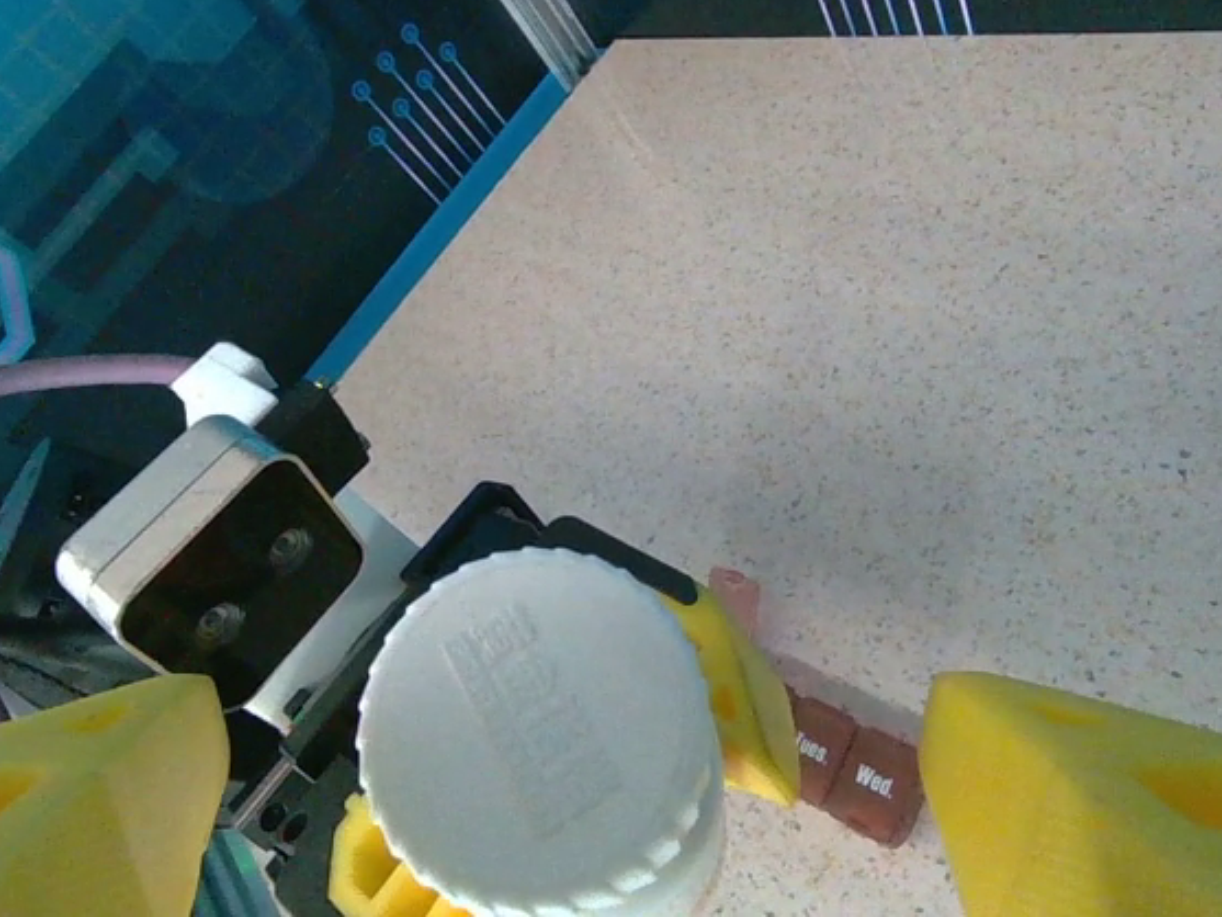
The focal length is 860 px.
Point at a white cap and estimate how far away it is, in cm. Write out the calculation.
Location: (538, 740)
Edge pixels: (358, 732), (714, 732)
Apparent size = 714 - 358 = 356 px
Real size: about 4.1 cm
Distance = focal length * real size / apparent size = 860 * 4.1 / 356 = 9.9 cm
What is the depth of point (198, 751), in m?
0.087
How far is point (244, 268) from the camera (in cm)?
77.5
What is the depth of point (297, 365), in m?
0.835
